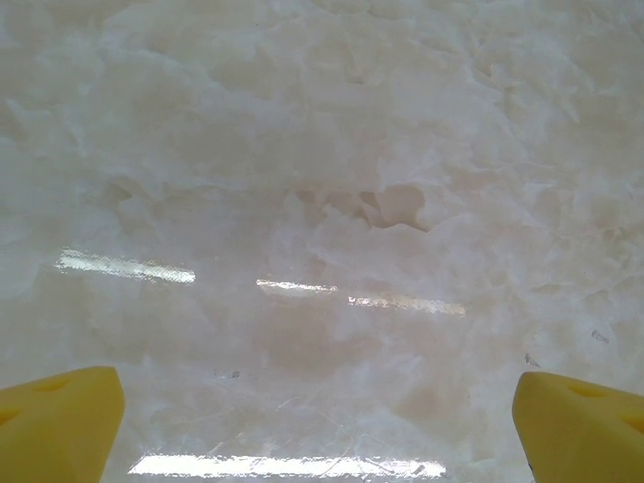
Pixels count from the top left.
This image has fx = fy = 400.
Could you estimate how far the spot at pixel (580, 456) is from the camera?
2.9 in.
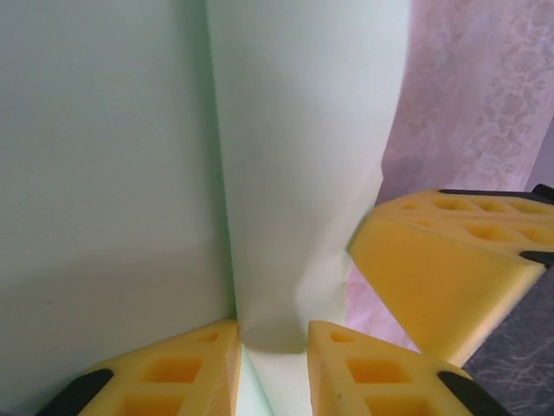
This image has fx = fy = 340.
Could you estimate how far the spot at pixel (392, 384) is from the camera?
2.4 in.
